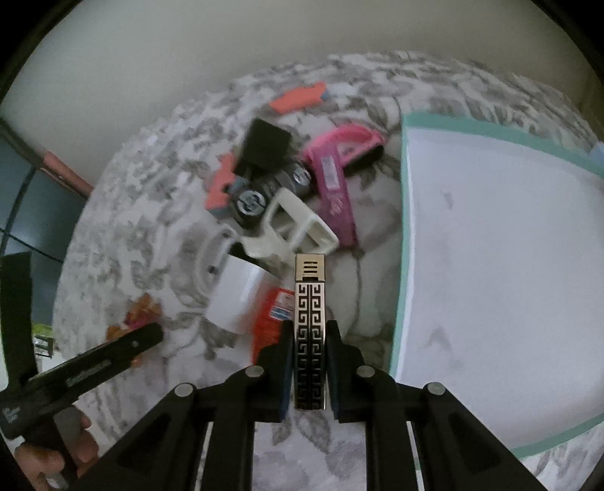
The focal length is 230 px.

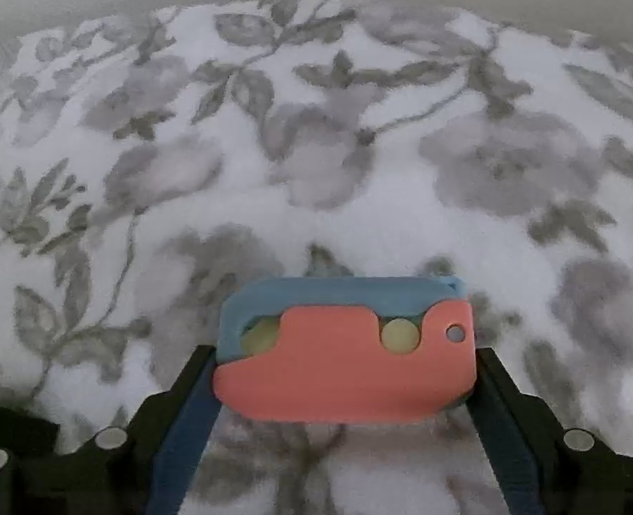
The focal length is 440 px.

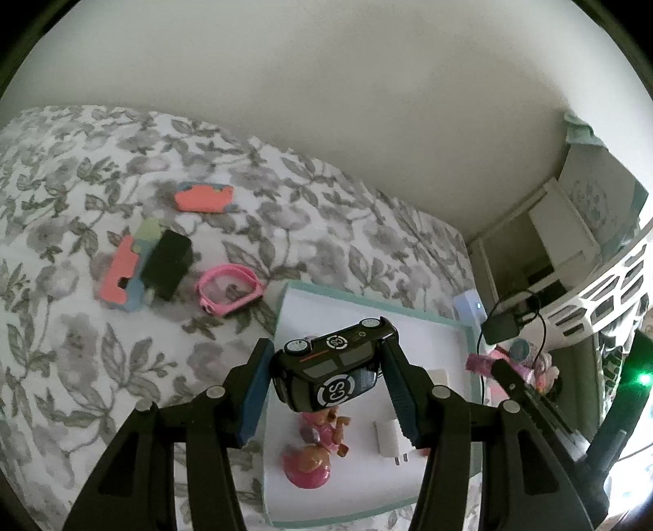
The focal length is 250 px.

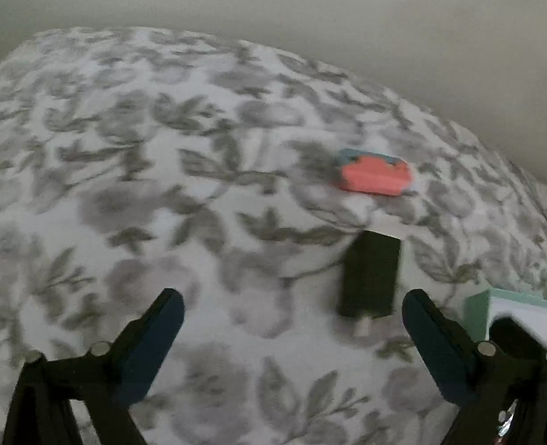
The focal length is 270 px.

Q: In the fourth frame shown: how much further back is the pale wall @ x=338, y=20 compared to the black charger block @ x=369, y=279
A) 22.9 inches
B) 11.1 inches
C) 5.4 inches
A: C)
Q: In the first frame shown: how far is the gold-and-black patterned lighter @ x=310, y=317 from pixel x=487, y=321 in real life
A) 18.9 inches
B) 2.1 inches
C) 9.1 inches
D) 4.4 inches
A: D)
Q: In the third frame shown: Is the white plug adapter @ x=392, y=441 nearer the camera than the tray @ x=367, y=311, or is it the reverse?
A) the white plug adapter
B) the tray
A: A)
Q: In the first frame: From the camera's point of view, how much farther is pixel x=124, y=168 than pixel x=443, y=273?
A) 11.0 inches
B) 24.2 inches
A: A)
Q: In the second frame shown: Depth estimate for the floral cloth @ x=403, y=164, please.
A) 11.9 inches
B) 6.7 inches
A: B)
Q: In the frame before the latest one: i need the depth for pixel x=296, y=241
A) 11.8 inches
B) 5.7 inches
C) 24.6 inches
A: A)
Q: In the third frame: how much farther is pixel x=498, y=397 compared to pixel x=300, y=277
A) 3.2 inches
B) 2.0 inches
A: A)
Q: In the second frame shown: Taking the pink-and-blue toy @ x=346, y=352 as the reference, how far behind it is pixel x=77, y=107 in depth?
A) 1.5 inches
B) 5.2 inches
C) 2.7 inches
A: B)
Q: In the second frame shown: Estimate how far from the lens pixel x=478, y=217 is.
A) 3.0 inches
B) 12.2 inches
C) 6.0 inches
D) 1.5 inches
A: C)
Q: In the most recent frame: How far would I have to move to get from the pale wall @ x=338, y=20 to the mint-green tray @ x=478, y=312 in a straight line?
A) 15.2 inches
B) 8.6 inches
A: A)
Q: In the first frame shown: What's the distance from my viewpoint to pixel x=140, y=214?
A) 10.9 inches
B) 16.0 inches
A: A)
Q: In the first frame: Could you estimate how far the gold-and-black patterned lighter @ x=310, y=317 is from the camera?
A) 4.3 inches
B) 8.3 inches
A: A)
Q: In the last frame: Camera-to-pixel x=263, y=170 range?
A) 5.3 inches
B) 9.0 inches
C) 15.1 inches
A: B)
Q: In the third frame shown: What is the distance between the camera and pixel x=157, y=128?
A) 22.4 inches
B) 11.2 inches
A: B)
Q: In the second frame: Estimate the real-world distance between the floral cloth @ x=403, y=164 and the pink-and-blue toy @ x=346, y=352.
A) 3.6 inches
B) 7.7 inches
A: A)
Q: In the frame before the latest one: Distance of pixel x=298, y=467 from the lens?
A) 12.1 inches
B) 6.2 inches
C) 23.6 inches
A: B)
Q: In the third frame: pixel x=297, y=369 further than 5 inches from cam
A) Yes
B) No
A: B)
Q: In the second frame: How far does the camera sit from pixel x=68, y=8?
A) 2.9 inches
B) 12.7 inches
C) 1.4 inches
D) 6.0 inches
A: B)
